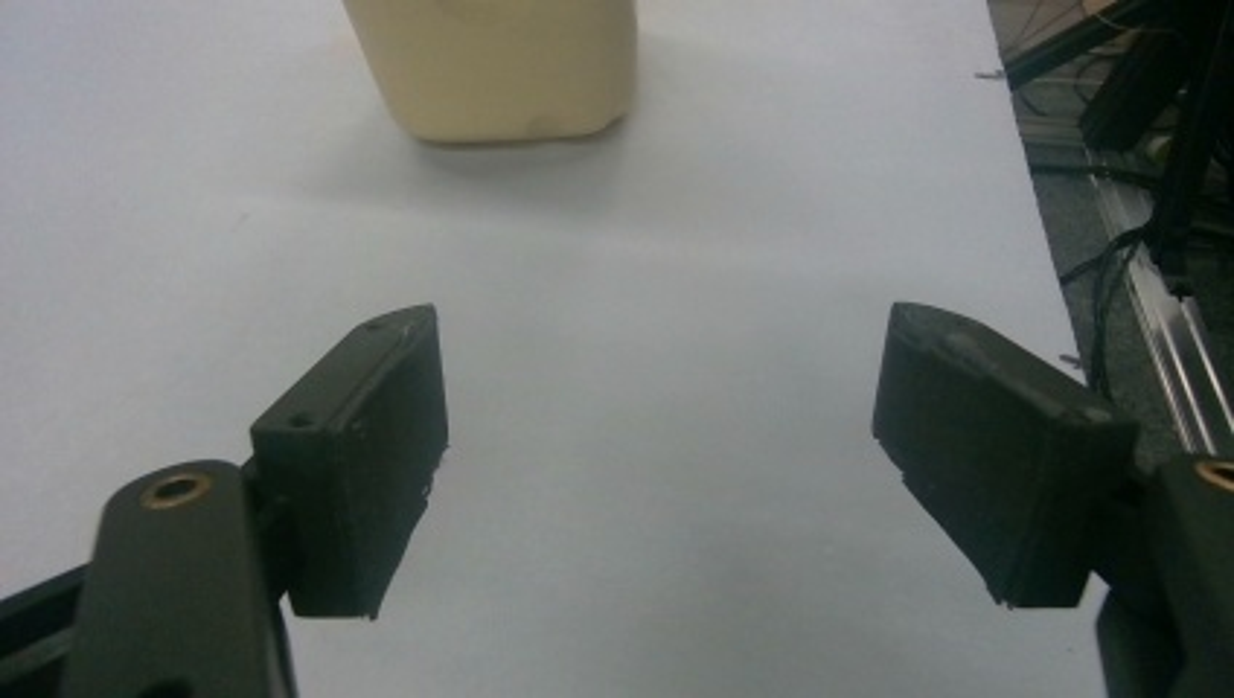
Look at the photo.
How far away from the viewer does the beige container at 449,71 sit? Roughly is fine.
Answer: 188 millimetres
